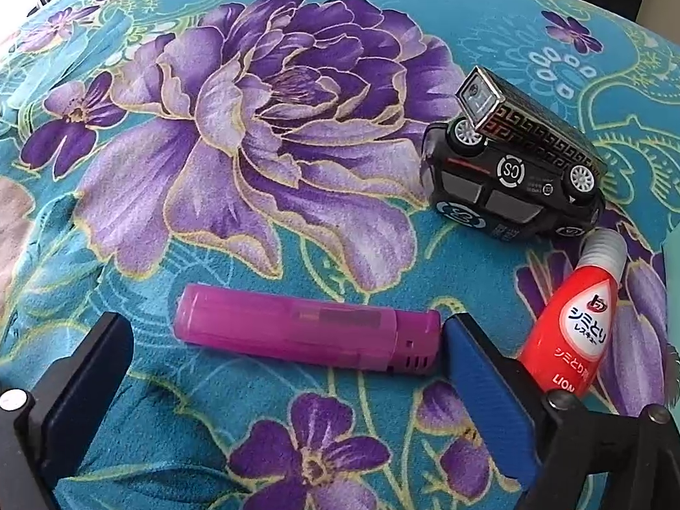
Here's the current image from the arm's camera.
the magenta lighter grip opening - 0.018 m.
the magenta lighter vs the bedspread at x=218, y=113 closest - The magenta lighter.
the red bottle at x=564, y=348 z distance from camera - 0.089 m.
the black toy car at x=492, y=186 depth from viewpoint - 0.116 m.
